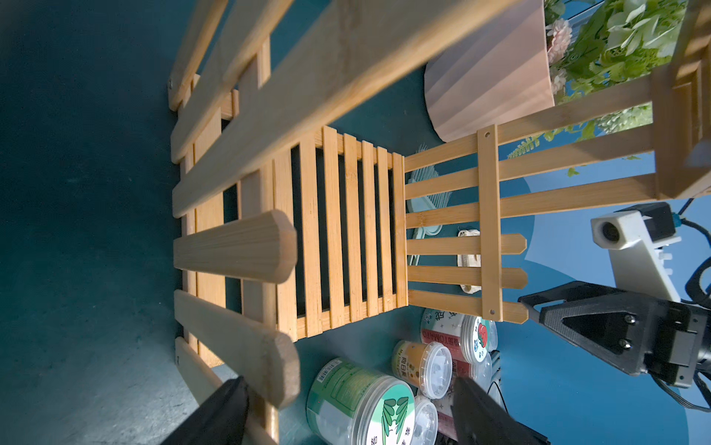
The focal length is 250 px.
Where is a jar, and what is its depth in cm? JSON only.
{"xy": [359, 402], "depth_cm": 22.5}
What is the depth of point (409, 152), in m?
0.412
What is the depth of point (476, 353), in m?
0.377
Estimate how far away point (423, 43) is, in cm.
4.5
